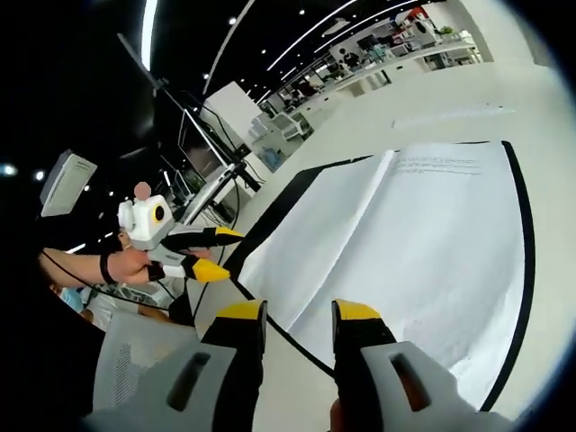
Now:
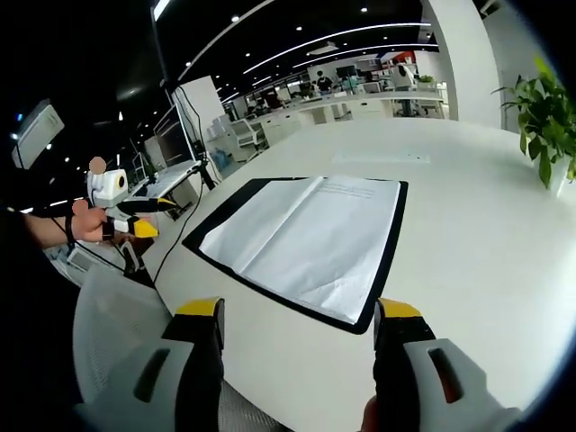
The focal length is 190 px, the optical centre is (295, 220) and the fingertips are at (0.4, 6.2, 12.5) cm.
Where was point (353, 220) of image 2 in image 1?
[465, 210]
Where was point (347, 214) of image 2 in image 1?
[453, 202]
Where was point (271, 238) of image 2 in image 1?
[340, 257]
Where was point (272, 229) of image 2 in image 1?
[339, 242]
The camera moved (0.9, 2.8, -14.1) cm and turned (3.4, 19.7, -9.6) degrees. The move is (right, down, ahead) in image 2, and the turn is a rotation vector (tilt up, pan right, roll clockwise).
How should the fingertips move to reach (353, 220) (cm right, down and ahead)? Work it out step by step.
Same point in image 1: (465, 210)
Lens distortion: too large to triangulate
Depth ≈ 30.4 cm
Right of the camera ≈ 9.5 cm
Down from the camera ≈ 0.0 cm
Offset = (right, down, depth) − fingertips = (9.5, 0.0, 30.4) − (0.4, 6.2, 12.5) = (9.1, -6.2, 17.9) cm
Between the fingers? no
